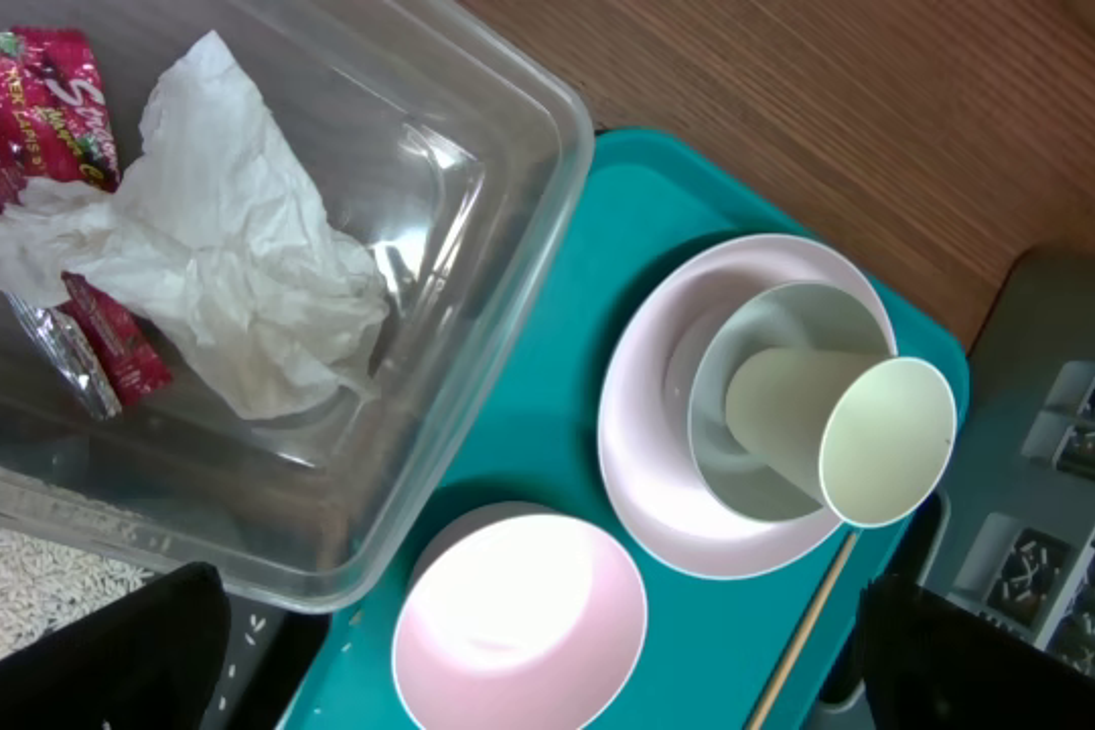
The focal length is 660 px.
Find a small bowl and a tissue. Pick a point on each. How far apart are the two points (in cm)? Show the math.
Small bowl: pixel (524, 615), depth ≈ 33.6 cm
Tissue: pixel (211, 246), depth ≈ 24.0 cm
Difference in the image plane ≈ 20.4 cm
Depth difference = 33.6 − 24.0 = 9.6 cm
Distance = √(difference in the image plane² + depth difference²) = √(20.4² + 9.6²) = 22.5 cm
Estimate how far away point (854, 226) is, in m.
0.376
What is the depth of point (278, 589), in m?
0.205
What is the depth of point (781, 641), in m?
0.412
